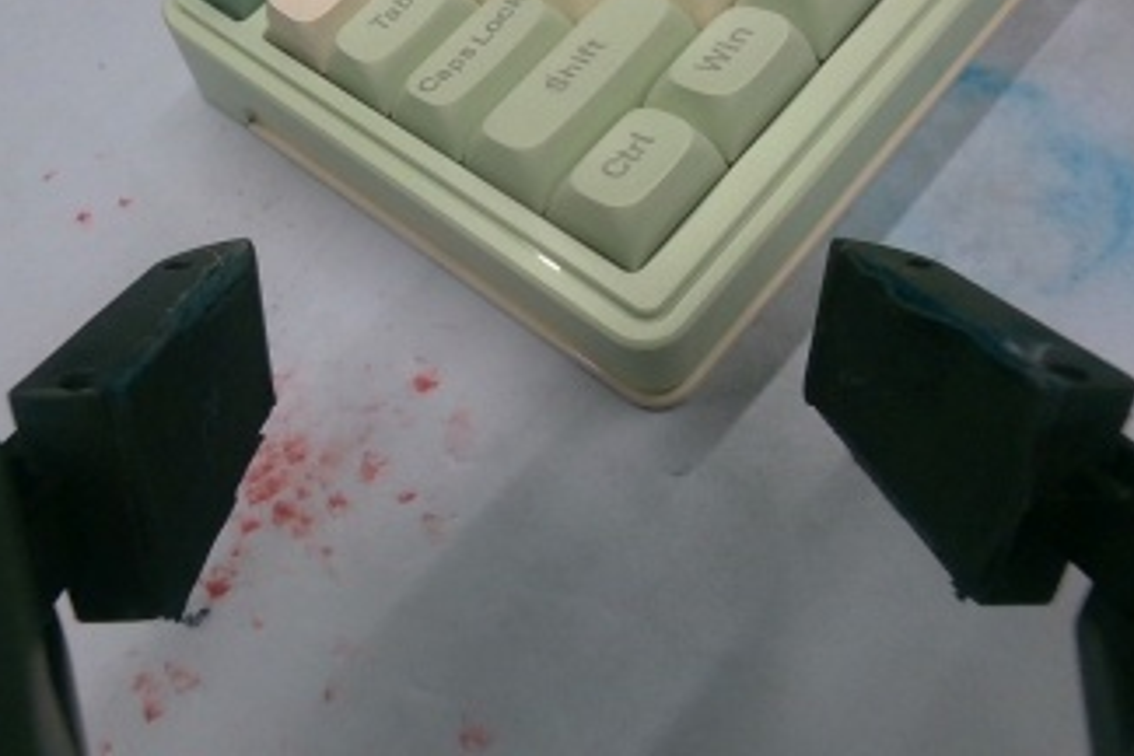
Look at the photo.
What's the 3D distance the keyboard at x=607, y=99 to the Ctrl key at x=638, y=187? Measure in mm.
roughly 19 millimetres
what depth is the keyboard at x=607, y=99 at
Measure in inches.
roughly 4.7 inches
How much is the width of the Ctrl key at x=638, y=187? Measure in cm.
roughly 2.3 centimetres
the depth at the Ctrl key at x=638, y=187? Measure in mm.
roughly 108 millimetres
